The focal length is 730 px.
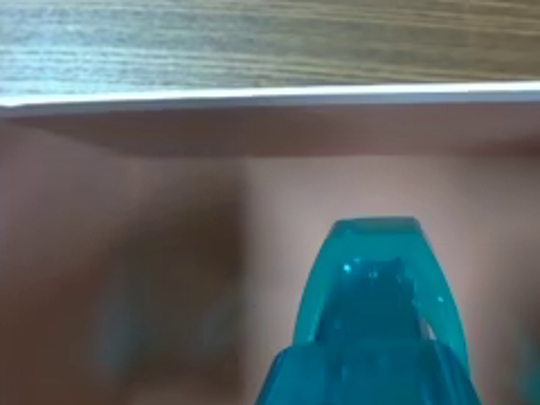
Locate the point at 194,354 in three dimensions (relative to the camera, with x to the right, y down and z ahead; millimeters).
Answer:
(-26, 56, 272)

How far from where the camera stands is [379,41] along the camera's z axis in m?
0.263

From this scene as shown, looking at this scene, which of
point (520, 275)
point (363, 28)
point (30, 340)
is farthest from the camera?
point (363, 28)

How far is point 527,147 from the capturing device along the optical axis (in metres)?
0.232

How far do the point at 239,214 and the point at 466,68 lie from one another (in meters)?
0.097

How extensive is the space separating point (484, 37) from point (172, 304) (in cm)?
14.8

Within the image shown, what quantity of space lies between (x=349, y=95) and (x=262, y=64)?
0.354ft

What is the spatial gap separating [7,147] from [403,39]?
135 millimetres

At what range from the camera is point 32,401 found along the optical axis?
214mm

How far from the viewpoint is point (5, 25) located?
30.8 centimetres

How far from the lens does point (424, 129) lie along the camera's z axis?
209 millimetres

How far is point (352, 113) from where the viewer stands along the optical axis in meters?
0.190

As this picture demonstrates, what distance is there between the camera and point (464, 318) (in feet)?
0.800

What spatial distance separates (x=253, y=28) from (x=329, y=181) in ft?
0.210

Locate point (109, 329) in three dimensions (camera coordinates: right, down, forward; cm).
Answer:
(-5.5, 4.5, 26.4)

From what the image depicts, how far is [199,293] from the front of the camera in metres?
0.274

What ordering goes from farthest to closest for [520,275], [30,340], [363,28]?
[363,28] → [520,275] → [30,340]

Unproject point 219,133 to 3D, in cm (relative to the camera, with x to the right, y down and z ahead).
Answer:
(-1.4, -2.1, 23.3)

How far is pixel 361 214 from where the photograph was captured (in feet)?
0.845

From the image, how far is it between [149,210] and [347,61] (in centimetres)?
9.1

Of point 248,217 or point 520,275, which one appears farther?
point 248,217

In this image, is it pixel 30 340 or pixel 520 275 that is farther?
pixel 520 275
